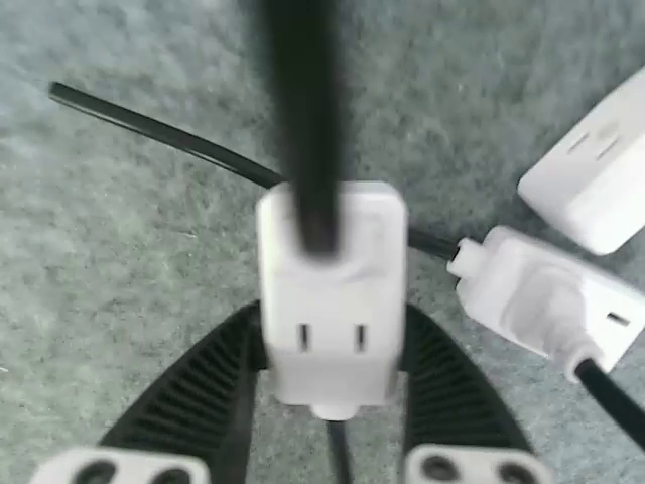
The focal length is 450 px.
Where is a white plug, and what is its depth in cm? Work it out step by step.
Position in the image: (538, 296)
Edge pixels: (460, 246), (627, 349)
Apparent span = sqrt((627 - 460)^2 + (349 - 246)^2) = 196 px
Actual span ≈ 5.8 cm
Distance from the camera = focal length * actual span / apparent span = 450 * 5.8 / 196 = 13.3 cm
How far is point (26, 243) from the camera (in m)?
0.147
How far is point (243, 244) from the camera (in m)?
0.148
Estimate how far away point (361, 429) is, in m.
0.173
